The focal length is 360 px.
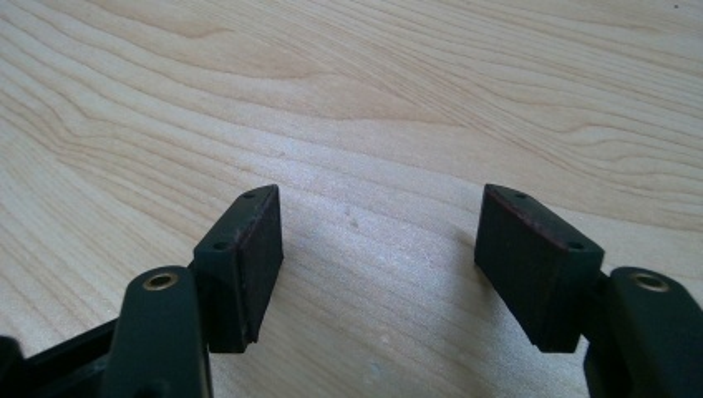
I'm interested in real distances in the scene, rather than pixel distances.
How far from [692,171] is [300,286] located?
143 millimetres

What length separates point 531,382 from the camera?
98 mm

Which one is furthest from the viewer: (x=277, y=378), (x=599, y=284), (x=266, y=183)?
(x=266, y=183)

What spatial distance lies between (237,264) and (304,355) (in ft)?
0.158

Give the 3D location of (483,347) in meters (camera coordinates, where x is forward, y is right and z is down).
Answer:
(0.102, 0.038, 0.042)

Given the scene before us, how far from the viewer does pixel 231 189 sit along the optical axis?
0.125m

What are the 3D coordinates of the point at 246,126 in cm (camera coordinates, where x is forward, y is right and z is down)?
(13.7, -4.0, -2.7)

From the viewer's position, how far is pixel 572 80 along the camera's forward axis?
14.8 centimetres

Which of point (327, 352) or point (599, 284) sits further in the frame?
point (327, 352)

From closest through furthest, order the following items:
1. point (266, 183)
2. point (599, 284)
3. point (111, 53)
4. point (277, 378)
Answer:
point (599, 284) → point (277, 378) → point (266, 183) → point (111, 53)

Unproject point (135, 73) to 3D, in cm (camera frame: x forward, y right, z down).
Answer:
(15.0, -9.1, -5.2)

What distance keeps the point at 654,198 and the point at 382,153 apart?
95mm

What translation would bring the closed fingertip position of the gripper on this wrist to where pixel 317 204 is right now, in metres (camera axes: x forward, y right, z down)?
(0.010, -0.020, -0.004)

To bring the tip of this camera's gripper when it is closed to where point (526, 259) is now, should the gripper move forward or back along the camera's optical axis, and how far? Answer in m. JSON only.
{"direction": "back", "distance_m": 0.036}

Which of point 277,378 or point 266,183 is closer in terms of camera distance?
point 277,378

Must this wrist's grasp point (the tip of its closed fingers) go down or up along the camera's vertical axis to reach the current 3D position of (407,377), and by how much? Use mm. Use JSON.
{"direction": "down", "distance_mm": 42}

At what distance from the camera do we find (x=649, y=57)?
0.504 feet

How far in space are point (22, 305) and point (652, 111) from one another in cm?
22.9

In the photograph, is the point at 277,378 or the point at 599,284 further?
the point at 277,378

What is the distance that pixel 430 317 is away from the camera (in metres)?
0.106

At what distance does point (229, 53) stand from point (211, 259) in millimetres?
120

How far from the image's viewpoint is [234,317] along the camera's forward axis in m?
0.067

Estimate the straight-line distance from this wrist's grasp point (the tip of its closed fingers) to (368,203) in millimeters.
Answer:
12

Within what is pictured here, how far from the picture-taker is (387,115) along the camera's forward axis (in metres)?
0.140

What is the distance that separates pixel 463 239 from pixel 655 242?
6.2 cm

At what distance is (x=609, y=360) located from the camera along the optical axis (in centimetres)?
6.1

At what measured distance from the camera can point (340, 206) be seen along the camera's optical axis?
122 mm
